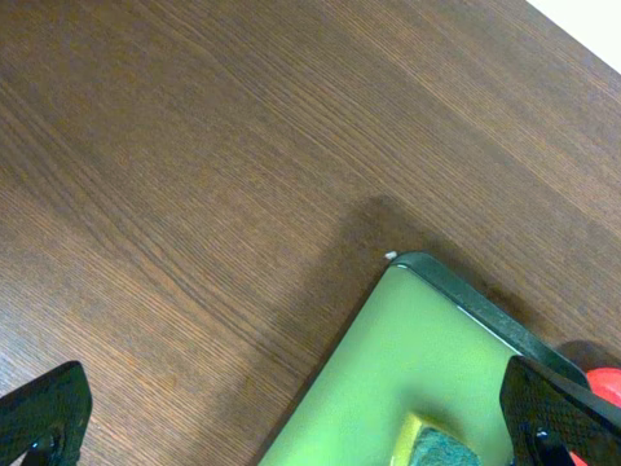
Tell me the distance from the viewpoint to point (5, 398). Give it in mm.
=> 72 mm or so.
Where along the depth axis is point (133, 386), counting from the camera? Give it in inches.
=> Looks like 11.8 in.
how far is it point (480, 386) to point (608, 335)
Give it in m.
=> Roughly 0.133 m.
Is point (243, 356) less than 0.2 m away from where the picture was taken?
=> No
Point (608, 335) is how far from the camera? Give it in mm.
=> The depth is 374 mm.
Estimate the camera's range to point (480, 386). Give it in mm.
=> 342 mm or so.
